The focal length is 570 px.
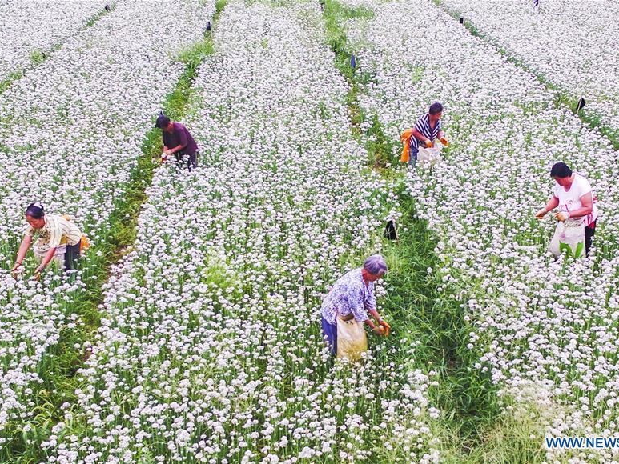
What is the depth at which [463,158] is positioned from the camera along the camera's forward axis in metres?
11.8

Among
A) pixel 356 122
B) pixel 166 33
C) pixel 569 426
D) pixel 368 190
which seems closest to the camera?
pixel 569 426

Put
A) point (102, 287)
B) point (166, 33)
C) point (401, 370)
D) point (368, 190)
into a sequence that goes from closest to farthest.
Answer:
point (401, 370), point (102, 287), point (368, 190), point (166, 33)

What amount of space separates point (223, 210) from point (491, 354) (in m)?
5.50

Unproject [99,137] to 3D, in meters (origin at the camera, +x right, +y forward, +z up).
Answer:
(-4.82, 13.07, 2.18)

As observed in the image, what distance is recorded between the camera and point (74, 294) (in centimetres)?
809

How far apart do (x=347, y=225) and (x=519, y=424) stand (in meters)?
4.68

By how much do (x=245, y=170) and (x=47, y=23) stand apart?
18757 millimetres

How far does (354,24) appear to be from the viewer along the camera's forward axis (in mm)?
24996

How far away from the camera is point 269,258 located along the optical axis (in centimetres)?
912

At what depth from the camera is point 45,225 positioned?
325 inches

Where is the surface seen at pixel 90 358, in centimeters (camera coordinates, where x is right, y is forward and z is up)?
(-259, 674, -150)

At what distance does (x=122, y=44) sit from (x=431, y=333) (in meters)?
18.1

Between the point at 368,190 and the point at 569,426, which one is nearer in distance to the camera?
the point at 569,426

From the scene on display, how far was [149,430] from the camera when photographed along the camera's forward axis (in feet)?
19.8

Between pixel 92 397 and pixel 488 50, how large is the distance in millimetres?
18926

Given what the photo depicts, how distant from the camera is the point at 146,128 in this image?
13954mm

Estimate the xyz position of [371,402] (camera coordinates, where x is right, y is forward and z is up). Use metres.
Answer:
(0.69, 6.35, -1.90)

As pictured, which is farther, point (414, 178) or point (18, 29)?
point (18, 29)

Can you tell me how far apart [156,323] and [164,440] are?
5.52ft

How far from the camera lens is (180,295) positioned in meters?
8.13

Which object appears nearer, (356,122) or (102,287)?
(102,287)

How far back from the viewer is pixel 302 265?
28.2ft
